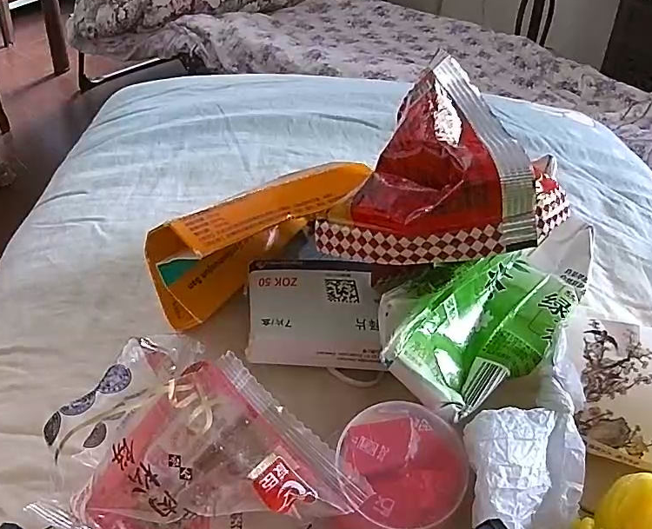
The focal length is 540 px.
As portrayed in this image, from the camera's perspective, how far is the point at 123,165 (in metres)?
0.329

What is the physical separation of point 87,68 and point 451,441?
2.052 meters

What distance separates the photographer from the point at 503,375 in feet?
0.586

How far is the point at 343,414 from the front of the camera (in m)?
0.194

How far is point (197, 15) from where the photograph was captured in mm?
1261

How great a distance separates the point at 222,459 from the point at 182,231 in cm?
8.2

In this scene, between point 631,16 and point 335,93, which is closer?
point 335,93

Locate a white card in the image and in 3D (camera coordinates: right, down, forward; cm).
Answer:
[309,316], at (-0.6, 1.9, 19.9)

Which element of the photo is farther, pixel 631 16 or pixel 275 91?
pixel 631 16

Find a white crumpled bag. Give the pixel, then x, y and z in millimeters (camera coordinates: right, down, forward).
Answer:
(528, 472), at (64, 60, 148)

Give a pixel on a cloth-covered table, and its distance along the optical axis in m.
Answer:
(166, 185), 0.309 m

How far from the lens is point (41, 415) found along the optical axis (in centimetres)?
18.2

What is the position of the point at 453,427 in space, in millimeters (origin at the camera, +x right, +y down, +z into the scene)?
(43, 52, 166)

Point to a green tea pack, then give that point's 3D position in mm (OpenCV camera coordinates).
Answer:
(487, 324), at (62, 21, 198)

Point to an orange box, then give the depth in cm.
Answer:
(245,234), 18.4 cm

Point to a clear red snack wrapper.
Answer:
(182, 472)

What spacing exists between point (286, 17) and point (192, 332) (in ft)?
4.664

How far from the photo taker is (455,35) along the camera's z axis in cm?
132.0

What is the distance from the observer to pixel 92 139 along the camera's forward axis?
367 mm

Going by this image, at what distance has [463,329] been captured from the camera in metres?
0.194

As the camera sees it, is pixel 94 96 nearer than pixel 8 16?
Yes

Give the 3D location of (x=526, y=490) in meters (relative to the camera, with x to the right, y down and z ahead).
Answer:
(0.063, 0.065, 0.145)

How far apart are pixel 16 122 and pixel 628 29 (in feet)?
6.013
